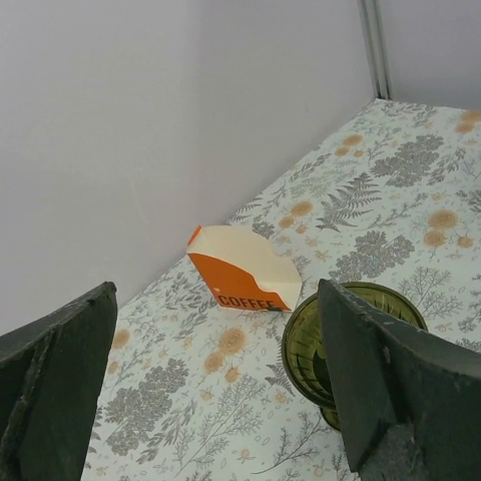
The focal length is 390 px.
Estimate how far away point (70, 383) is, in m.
0.104
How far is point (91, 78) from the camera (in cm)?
58.3
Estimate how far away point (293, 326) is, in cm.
32.0
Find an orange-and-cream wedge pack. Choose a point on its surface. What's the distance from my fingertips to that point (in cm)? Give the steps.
Where the fingertips would meet: pixel (216, 293), depth ≈ 14.9 cm
Orange-and-cream wedge pack: pixel (236, 261), depth ≈ 55.1 cm
Forward = object depth − fingertip depth = 55.1 − 14.9 = 40.2 cm
Right of the fingertips ≈ 2.4 cm
Down from the fingertips ≈ 0.8 cm
Straight-line distance = √(forward² + right² + down²) = √(40.2² + 2.4² + 0.8²) = 40.3 cm
